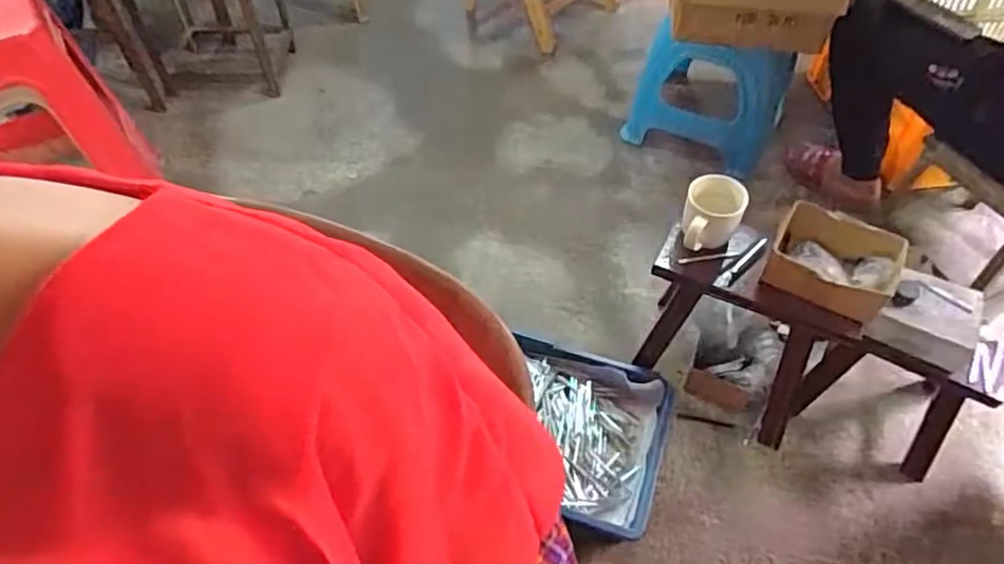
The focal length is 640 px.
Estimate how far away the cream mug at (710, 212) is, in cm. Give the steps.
Endpoints: (713, 174), (713, 249)
Physical size ≈ 11.0 cm
Size in the image = 249 - 174 = 75 px
Depth = focal length * physical size / size in the image = 640 * 11.0 / 75 = 93.9 cm
